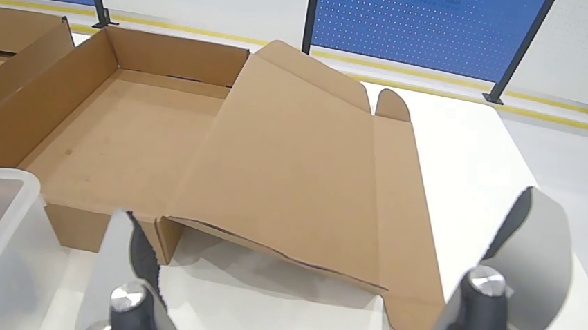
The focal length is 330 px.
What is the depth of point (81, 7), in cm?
232.3
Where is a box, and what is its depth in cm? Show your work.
Pixel: (270, 152)
Edge pixels: (5, 99), (426, 210)
Size in the image = sqrt((426 - 5)^2 + (210 - 99)^2) = 435 px
Actual size: about 47.7 cm
Distance from the camera = focal length * actual size / size in the image = 330 * 47.7 / 435 = 36.2 cm
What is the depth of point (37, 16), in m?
0.449
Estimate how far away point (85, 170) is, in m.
0.357
